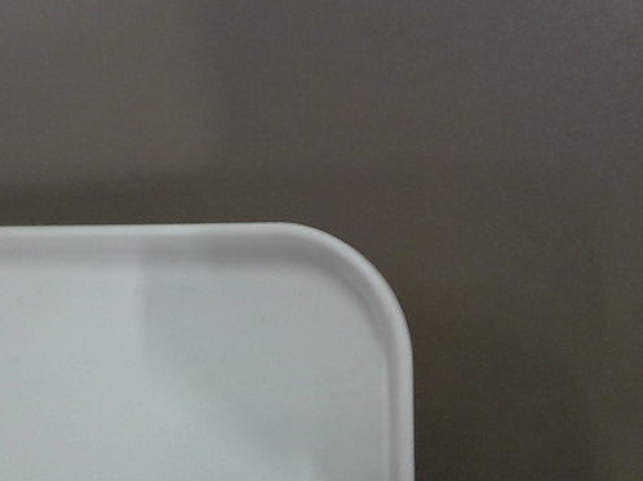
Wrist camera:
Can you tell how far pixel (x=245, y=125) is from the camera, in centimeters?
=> 19.5
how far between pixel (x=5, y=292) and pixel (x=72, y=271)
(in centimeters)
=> 2.3
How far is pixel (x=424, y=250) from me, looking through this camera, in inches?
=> 7.0
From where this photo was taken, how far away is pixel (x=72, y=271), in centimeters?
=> 18.5
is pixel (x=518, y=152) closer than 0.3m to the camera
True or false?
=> True
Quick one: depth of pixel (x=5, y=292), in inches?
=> 7.5
